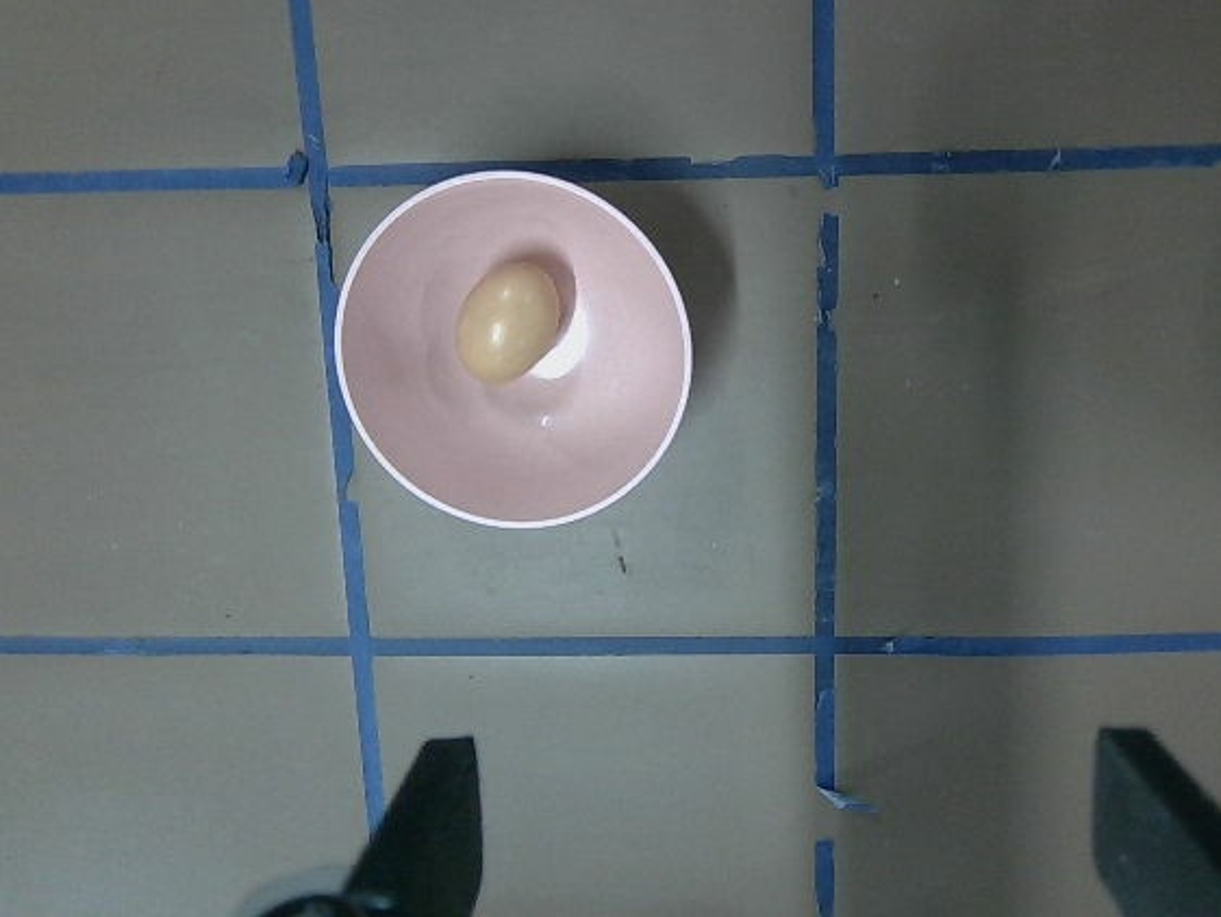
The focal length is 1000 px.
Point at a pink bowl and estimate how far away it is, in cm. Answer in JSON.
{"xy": [548, 448], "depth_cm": 47.3}
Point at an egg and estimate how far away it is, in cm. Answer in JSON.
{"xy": [509, 318], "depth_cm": 44.9}
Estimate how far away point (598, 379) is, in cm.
48.5
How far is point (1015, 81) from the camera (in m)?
0.455
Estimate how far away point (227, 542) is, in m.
0.516
